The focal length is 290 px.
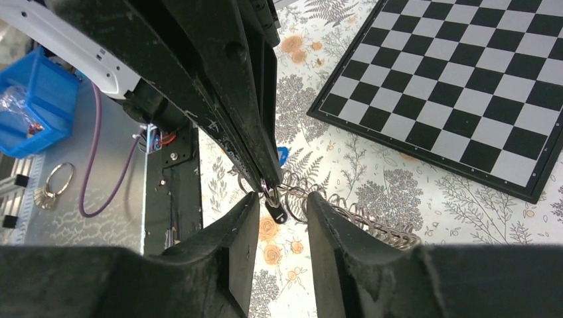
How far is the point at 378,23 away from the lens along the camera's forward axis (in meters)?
0.49

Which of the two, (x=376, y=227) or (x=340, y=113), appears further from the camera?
(x=340, y=113)

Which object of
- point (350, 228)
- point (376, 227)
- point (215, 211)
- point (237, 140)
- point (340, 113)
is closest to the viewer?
point (350, 228)

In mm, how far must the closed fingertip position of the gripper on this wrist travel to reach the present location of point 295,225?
289

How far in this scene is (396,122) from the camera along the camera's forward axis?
0.41 metres

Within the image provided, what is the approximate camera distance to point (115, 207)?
0.57 metres

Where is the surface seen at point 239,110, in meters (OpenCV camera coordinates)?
(-0.020, -0.023, 0.128)

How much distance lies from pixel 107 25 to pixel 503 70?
1.527 feet

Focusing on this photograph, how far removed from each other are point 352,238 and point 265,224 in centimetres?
37.0

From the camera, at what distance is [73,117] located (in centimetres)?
74.2

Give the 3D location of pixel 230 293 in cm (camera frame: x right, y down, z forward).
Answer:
(-1.4, 3.4, 7.4)

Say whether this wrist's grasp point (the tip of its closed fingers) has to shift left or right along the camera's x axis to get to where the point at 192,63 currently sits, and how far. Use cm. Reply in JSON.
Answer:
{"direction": "left", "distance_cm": 3.6}

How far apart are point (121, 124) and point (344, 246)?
721mm

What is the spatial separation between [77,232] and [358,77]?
625 millimetres

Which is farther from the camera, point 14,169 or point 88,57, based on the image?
point 14,169

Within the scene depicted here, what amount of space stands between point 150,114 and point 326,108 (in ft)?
1.02

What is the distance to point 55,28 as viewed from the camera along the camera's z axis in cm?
35.4

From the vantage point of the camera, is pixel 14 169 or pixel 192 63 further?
pixel 14 169

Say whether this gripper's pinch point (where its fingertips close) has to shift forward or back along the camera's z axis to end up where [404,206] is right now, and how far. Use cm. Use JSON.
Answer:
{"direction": "forward", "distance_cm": 23.4}

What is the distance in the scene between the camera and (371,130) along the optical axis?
419 mm

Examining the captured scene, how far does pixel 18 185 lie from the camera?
0.70m

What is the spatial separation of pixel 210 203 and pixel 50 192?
453 millimetres

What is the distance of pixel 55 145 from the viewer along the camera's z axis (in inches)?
28.75

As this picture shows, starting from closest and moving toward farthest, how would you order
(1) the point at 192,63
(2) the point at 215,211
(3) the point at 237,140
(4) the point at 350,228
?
(4) the point at 350,228, (1) the point at 192,63, (3) the point at 237,140, (2) the point at 215,211

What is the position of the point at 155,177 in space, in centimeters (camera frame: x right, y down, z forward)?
(-25.1, 3.1, 55.9)

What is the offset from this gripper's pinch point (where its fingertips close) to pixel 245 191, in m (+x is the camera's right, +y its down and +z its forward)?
(-0.064, 0.031, 0.330)

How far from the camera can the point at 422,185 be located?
38.5 cm
